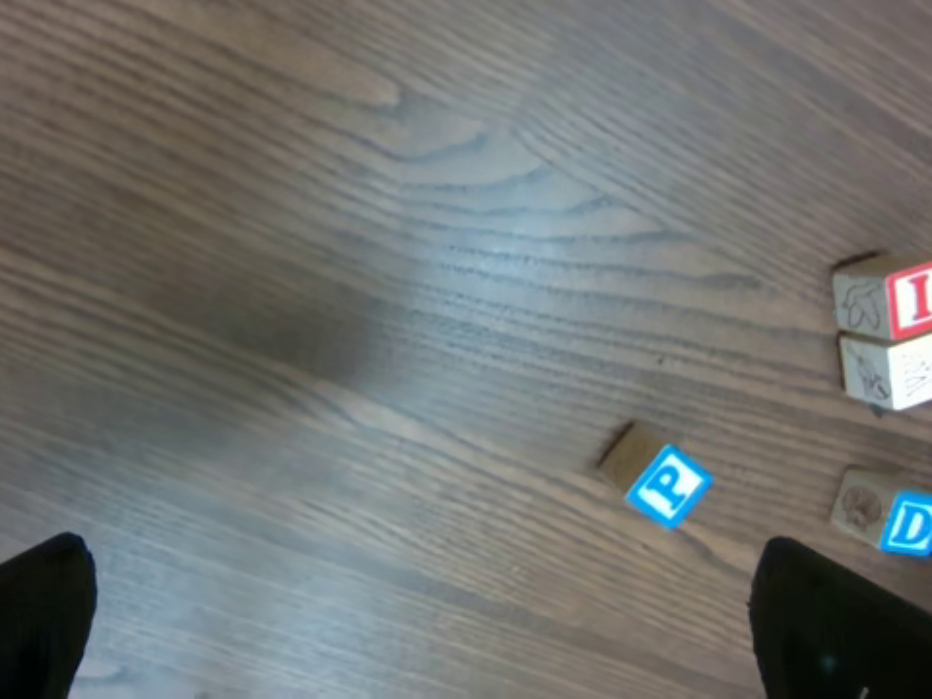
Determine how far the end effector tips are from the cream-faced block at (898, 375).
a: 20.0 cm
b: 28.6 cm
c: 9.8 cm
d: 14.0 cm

b

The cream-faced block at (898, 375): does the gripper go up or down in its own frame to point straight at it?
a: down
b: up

a

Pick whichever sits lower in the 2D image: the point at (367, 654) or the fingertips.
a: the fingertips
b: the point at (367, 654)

b

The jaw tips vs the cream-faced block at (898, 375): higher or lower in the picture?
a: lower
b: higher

a

